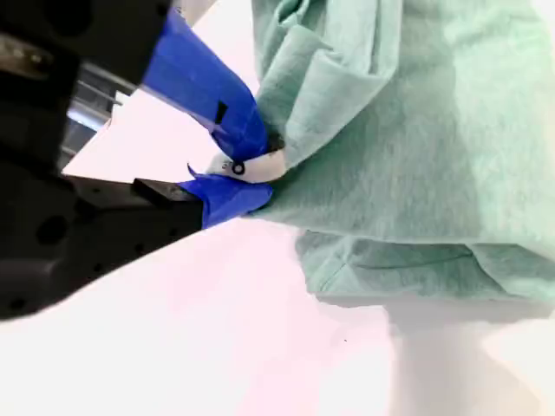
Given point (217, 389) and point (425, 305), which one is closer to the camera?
point (425, 305)

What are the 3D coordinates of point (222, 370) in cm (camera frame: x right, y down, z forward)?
(-4.7, 11.9, 24.1)

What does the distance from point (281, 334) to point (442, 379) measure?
0.094 m

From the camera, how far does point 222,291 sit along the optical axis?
269 mm

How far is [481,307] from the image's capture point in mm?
144

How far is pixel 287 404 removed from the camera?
0.641 ft

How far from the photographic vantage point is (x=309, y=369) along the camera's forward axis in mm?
194

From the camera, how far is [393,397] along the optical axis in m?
0.159

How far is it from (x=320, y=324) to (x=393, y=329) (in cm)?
4.3

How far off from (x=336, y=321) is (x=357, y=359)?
0.071 feet

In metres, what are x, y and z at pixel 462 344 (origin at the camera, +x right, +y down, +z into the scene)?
(0.063, 0.061, 0.146)

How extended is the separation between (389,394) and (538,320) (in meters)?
0.069

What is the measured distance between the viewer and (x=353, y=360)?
6.94 inches

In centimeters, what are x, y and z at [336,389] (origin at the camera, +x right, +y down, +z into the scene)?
(1.8, 9.8, 17.9)

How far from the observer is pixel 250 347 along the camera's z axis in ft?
0.755

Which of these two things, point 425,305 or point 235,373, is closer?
point 425,305

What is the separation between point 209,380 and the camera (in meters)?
0.245

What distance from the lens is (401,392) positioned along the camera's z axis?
0.157 metres

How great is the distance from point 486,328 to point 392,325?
0.039 m
